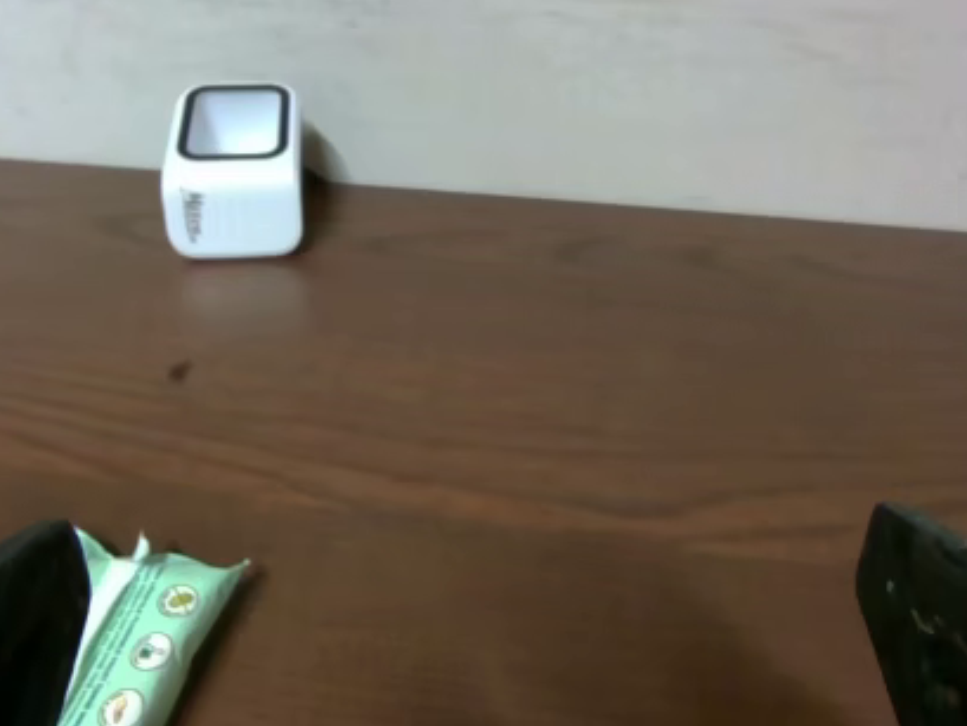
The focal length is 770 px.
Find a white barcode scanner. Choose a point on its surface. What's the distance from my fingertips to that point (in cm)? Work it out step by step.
Where the fingertips would meet: pixel (457, 581), depth ≈ 9.5 cm
White barcode scanner: pixel (232, 169), depth ≈ 48.7 cm
Ahead = object depth - fingertip depth = 48.7 - 9.5 = 39.2 cm
Right of the fingertips ≈ -14.3 cm
Down from the fingertips ≈ -11.8 cm
Distance = sqrt(ahead^2 + right^2 + down^2) = sqrt(39.2^2 + (-14.3)^2 + (-11.8)^2) = 43.4 cm
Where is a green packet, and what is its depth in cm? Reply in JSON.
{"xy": [159, 590], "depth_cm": 25.7}
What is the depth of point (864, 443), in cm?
37.1
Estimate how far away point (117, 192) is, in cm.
60.8
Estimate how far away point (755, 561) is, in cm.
30.8
